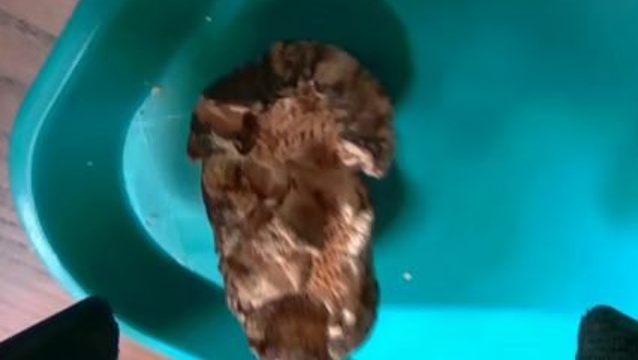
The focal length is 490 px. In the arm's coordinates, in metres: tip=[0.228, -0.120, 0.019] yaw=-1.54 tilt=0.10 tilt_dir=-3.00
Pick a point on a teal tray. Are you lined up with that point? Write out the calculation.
Teal tray: pixel (581, 21)
Spot straight below the gripper: (344, 316)
Gap right in the picture ≈ 0.045 m
Gap up in the picture ≈ 0.052 m
Picture right, in the arm's axes = (cos(yaw), sin(yaw)) = (cos(-1.54), sin(-1.54)) = (0.031, -1.000)
Picture up, in the arm's axes = (-sin(yaw), cos(yaw)) = (1.000, 0.031)
Move = gap right * picture right + gap up * picture up = 0.045 * (0.031, -1.000) + 0.052 * (1.000, 0.031) = (0.053, -0.043) m
New position = tip + move = (0.228, -0.120) + (0.053, -0.043) = (0.281, -0.163) m
Distance to move = sqrt(0.053^2 + (-0.043)^2) = 0.068 m
Lined up (within 0.02 m)? 0.068 >= 0.02, so no
